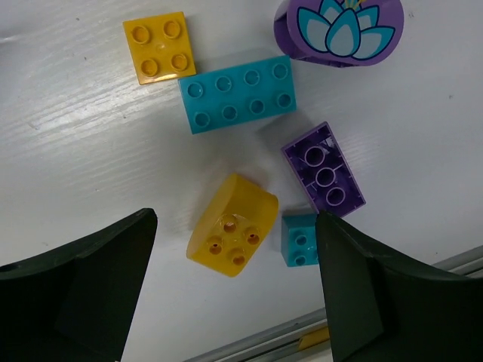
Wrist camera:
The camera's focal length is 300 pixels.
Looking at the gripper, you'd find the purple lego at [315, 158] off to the right in this shot.
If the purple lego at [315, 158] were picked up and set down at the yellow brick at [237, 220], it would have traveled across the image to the left.
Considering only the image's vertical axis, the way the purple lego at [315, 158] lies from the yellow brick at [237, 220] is up.
